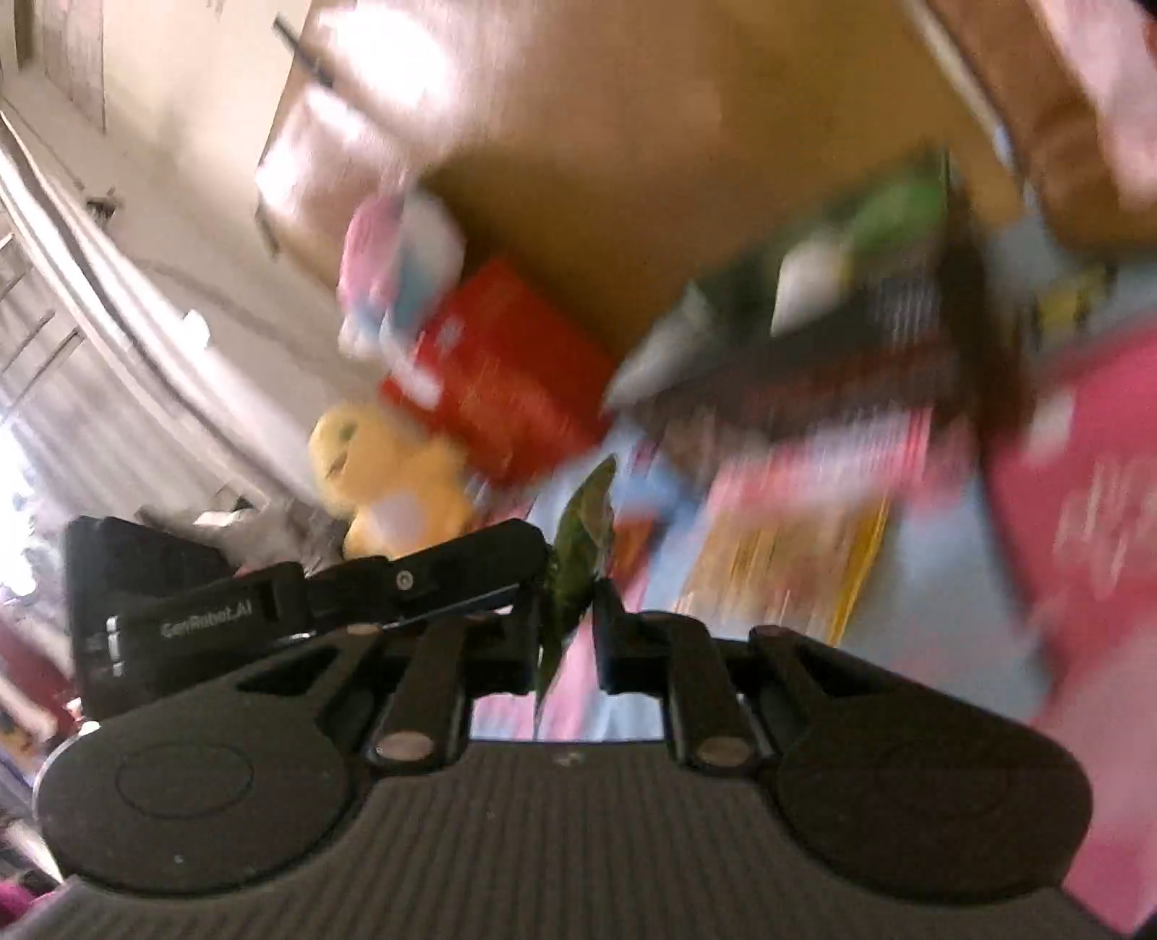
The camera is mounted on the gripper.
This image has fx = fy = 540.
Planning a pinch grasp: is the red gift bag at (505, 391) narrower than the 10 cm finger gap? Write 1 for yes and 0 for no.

0

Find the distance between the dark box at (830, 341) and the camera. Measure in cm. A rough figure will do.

approximately 17 cm

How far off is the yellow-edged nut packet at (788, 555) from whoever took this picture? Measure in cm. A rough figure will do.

approximately 19 cm

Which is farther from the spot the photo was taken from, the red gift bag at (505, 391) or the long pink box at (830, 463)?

the red gift bag

